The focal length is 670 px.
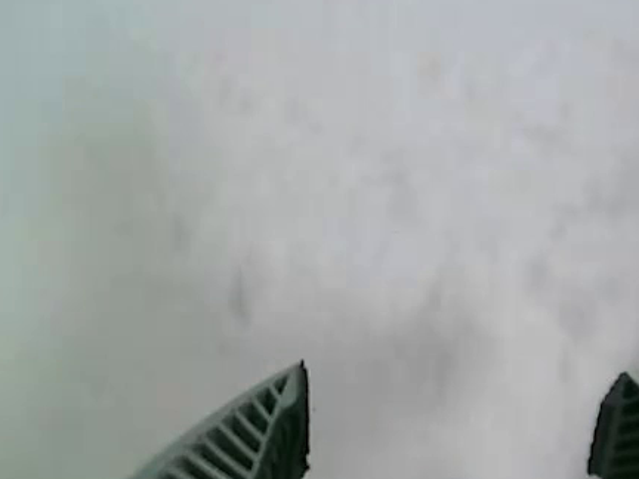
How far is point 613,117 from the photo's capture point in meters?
0.174

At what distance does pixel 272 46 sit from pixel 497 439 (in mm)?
132

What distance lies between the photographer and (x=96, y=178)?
0.694 ft

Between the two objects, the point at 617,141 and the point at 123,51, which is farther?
the point at 123,51

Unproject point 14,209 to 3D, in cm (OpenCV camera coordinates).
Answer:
(-9.6, -0.9, 21.6)

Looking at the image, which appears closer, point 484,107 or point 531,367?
point 531,367

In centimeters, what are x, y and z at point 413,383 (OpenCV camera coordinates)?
(2.4, 3.7, 16.7)

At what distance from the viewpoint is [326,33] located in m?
0.205

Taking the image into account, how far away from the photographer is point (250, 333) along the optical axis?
0.183 meters

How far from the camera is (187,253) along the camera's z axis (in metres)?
0.196

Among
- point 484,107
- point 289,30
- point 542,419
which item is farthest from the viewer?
point 289,30

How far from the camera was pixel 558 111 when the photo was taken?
7.03 inches

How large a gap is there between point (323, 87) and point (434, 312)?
75 mm

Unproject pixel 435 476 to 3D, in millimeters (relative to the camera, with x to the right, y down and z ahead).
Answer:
(28, 58, 159)

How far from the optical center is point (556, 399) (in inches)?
6.19

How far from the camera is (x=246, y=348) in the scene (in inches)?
7.17

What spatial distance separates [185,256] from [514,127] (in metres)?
0.099

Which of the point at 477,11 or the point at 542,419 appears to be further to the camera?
the point at 477,11

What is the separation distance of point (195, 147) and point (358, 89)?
52 millimetres

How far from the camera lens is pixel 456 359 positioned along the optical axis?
6.55 inches

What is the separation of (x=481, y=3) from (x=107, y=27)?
12.2 centimetres

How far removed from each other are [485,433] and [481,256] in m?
0.045

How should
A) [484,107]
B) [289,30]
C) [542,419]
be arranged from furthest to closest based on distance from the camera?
1. [289,30]
2. [484,107]
3. [542,419]
